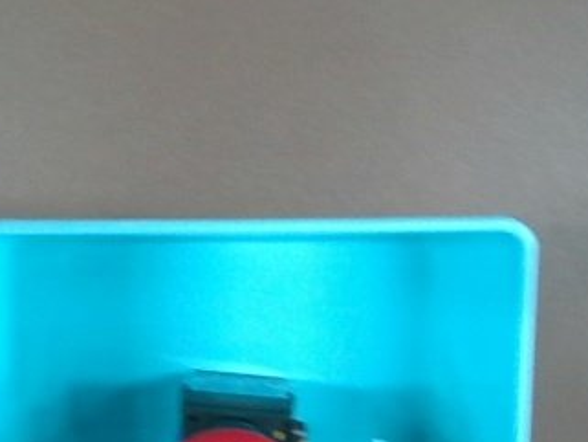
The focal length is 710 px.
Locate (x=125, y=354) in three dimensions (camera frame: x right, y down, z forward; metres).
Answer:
(-0.061, 0.049, 0.252)

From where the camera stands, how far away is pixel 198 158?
24.7 cm

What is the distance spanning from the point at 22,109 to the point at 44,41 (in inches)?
0.95

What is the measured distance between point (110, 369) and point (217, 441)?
8.4 centimetres

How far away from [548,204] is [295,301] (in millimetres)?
94

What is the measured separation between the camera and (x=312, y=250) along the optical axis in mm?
254

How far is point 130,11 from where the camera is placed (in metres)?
0.243

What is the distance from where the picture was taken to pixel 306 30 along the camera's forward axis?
24.7cm

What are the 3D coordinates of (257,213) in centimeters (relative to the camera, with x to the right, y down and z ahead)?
(-1.3, -0.2, 24.9)

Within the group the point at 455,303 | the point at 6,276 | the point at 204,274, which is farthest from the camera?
the point at 204,274

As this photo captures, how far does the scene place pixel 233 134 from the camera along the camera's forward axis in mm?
247

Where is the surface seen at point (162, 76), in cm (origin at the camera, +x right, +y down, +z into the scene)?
(-4.5, -4.9, 24.4)

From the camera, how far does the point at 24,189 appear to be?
0.799 ft

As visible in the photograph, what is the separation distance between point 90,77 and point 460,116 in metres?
0.127

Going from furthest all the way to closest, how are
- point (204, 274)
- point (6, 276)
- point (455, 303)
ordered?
1. point (204, 274)
2. point (455, 303)
3. point (6, 276)

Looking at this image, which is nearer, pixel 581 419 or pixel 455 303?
pixel 455 303

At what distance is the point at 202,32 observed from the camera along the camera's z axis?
245 mm

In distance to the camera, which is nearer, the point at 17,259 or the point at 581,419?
the point at 17,259

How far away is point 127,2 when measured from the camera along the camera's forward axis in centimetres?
24.3

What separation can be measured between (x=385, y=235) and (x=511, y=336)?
74mm

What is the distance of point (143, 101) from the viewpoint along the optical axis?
24.4 cm

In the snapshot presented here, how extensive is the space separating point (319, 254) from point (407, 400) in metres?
0.063

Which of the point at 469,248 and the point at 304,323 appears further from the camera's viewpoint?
the point at 304,323
